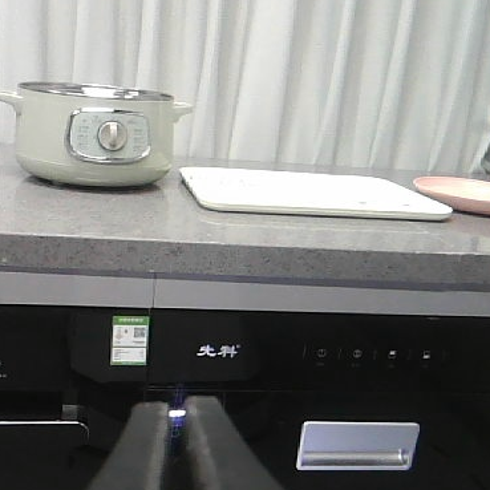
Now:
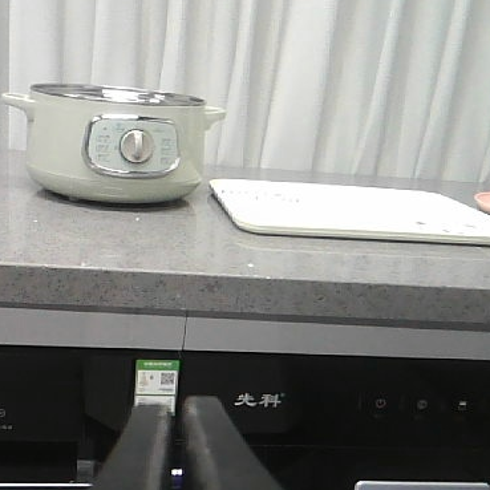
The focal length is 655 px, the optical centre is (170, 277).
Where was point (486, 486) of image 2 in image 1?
[416, 425]
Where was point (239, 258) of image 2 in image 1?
[200, 230]
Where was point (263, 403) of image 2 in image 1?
[222, 353]
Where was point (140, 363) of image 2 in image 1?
[115, 319]
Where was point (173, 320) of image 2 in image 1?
[144, 282]
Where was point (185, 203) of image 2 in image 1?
[156, 187]
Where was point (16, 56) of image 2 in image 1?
[4, 58]
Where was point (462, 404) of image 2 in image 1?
[392, 353]
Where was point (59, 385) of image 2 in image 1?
[46, 339]
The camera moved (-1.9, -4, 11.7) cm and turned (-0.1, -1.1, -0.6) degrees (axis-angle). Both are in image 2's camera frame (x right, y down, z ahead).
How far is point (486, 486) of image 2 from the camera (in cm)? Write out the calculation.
Same point in image 1: (416, 425)
Lens distortion: small
Without the rotation = (416, 425) rotated by (0.1, 1.1, 0.6) degrees = (429, 428)
Disparity in y = 428 − 486 = -58 px
Pixels from centre = 428 − 277 = 151 px
Depth = (focal length × move down − pixels from centre × move ahead) ÷ disparity = (655 × (-4) − 151 × 11.7) ÷ (-58) = (-2620 − 1766.7) ÷ (-58) = -4386.7 ÷ (-58) = 75.6 cm
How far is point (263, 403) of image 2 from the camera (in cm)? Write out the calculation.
Same point in image 1: (222, 353)
Lens distortion: small
Without the rotation = (222, 353) rotated by (0.1, 1.1, 0.6) degrees = (234, 353)
Disparity in y = 353 − 403 = -50 px
Pixels from centre = 353 − 277 = 76 px
Depth = (focal length × move down − pixels from centre × move ahead) ÷ disparity = (655 × (-4) − 76 × 11.7) ÷ (-50) = (-2620 − 889.2) ÷ (-50) = -3509.2 ÷ (-50) = 70.2 cm
